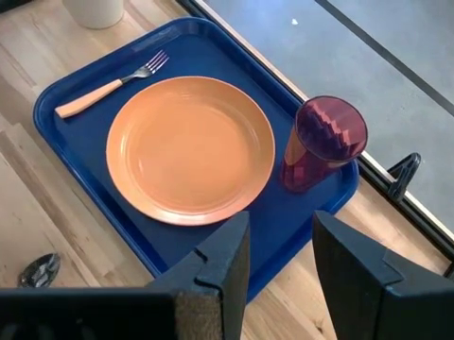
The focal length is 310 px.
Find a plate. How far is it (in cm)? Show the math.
Location: (191, 140)
Opposite edges: (106, 151), (273, 151)
Size in the image = 273 − 106 = 167 px
Actual size ≈ 24.8 cm
Distance = focal length × actual size ÷ size in the image = 310 × 24.8 ÷ 167 = 46.0 cm
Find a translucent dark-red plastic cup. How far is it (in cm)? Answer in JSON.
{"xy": [328, 137], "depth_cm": 35.6}
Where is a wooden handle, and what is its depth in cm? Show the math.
Location: (67, 110)
Opposite edges: (58, 114), (121, 84)
Size in the image = √((121 − 58)² + (114 − 84)²) = 70 px
Actual size ≈ 10.8 cm
Distance = focal length × actual size ÷ size in the image = 310 × 10.8 ÷ 70 = 47.8 cm
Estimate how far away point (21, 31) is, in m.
0.542
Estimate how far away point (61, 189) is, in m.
0.449
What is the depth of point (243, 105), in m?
0.513
